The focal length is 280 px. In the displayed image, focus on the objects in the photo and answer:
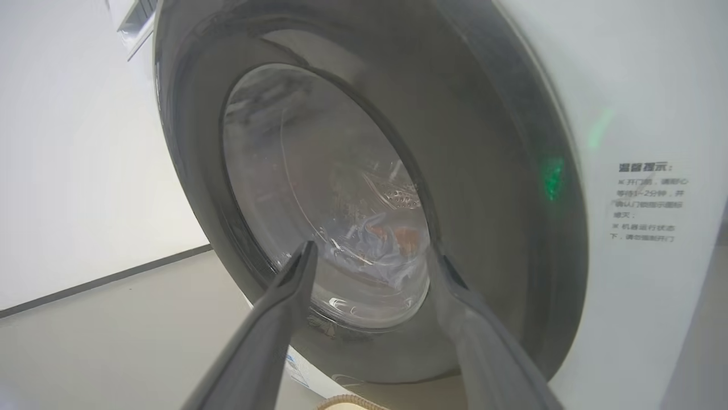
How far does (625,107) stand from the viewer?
128 mm

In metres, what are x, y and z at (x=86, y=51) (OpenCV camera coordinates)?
(-1.452, -0.933, 1.392)

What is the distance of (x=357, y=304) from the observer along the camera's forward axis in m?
0.377

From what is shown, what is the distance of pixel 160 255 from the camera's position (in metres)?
1.799

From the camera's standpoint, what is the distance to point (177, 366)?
85.5 centimetres

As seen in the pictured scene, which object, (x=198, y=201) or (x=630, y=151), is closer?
(x=630, y=151)

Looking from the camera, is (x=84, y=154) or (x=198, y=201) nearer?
(x=198, y=201)

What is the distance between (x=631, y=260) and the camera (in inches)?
6.15

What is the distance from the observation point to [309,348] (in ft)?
1.323

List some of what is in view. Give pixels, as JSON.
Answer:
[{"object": "door", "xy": [483, 171]}]

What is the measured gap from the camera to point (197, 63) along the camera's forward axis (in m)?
0.250

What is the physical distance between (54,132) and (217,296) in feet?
4.469

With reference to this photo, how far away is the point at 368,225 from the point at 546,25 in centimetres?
31.1

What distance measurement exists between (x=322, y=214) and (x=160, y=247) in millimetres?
1868

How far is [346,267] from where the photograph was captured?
1.422 feet

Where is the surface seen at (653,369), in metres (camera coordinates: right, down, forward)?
(0.200, 0.097, 0.177)

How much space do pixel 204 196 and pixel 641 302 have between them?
0.469m

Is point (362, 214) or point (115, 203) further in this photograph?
point (115, 203)
